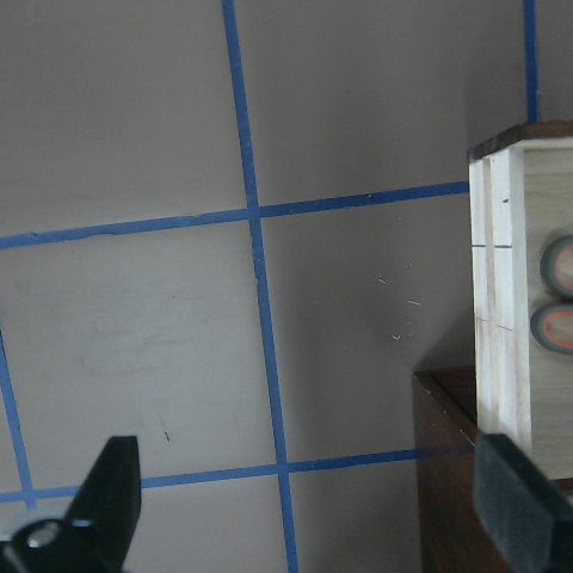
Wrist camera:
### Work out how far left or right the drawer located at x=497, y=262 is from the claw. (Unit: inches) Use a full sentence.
The left-right offset of the drawer located at x=497, y=262 with respect to the end effector is 5.4in right.

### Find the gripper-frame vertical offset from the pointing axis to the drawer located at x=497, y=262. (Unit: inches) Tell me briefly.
It's 2.1in up in the gripper's frame.

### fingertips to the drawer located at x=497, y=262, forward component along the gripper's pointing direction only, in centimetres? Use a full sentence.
The along-axis distance from the fingertips to the drawer located at x=497, y=262 works out to 19.5cm.

